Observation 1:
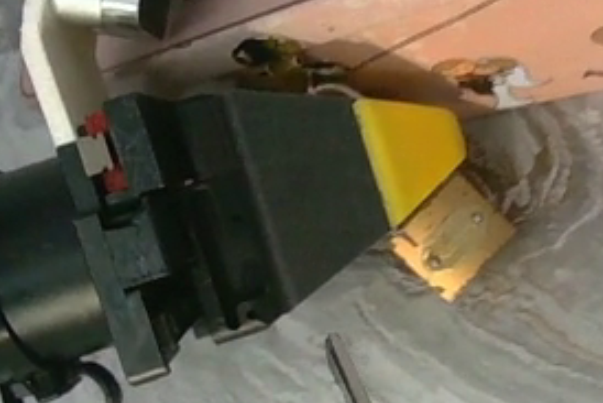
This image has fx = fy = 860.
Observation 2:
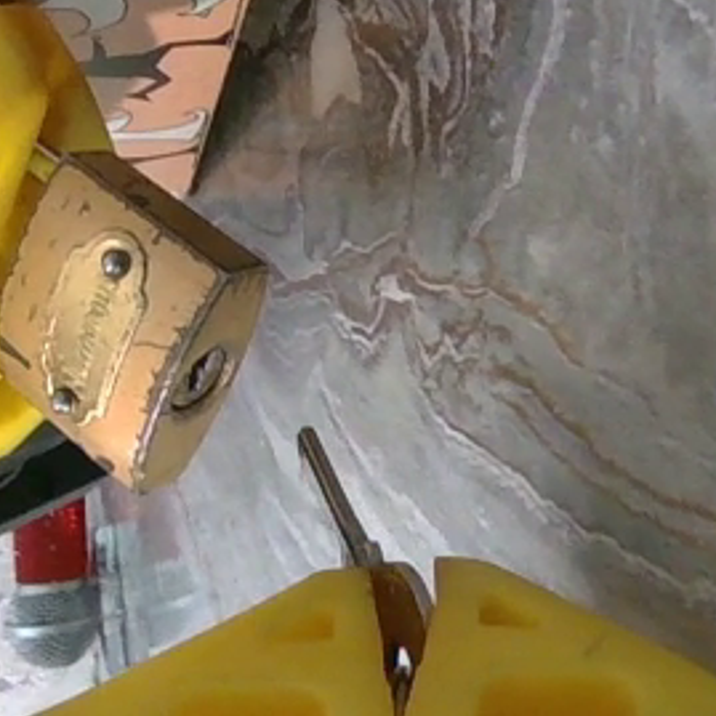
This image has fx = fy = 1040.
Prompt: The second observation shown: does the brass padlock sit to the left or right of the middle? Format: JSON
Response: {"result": "left"}

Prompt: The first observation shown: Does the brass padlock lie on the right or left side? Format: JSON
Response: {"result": "right"}

